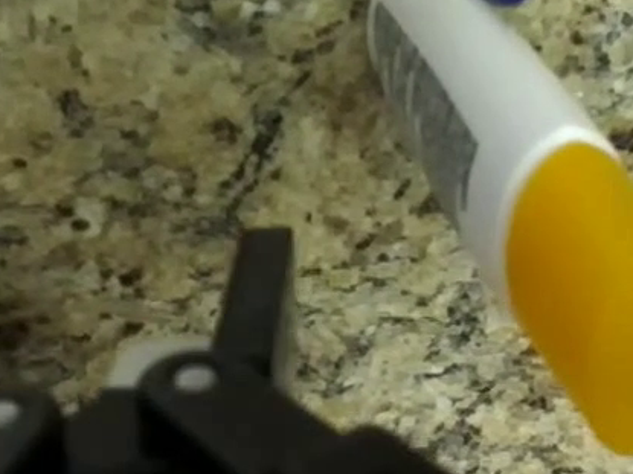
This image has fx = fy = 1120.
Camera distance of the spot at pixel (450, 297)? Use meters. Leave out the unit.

0.289

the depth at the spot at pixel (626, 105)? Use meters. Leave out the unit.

0.266

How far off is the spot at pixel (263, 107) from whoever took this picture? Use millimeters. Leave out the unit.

246

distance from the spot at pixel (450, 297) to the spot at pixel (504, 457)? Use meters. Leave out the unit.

0.065

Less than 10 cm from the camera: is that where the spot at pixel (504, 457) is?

no

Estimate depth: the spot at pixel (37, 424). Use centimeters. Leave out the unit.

11.0

